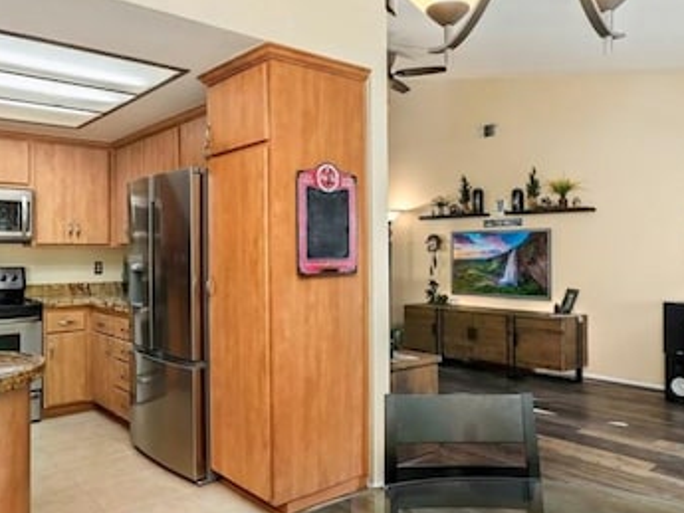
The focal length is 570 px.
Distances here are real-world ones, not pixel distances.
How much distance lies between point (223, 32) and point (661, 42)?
3.41 m

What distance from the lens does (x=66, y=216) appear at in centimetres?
467

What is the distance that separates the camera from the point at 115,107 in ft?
12.1

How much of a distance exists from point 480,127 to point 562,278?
2.00 m

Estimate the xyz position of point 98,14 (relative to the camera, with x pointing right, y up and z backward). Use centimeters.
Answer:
(-97, 96, -219)

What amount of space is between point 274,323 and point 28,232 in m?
2.80

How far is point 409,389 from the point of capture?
3.75m

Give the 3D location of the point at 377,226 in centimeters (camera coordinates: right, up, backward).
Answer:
(19, 17, -315)

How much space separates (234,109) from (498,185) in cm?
441

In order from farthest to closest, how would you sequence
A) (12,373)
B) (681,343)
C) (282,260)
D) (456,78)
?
(456,78) > (681,343) > (282,260) > (12,373)

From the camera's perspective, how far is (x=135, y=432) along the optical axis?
3705mm

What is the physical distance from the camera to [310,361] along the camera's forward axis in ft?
9.33

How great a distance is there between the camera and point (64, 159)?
465 cm

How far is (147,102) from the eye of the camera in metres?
3.55

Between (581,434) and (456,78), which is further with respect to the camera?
(456,78)

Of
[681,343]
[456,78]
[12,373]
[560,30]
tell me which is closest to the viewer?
[12,373]

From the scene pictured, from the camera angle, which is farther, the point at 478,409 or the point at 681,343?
the point at 681,343

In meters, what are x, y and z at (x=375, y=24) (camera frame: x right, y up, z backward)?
(0.18, 1.29, -3.11)

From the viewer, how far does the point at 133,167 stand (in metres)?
4.56

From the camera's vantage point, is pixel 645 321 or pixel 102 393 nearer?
pixel 102 393

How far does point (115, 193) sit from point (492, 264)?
165 inches

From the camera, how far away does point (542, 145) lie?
20.4 ft

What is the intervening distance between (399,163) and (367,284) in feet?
16.1
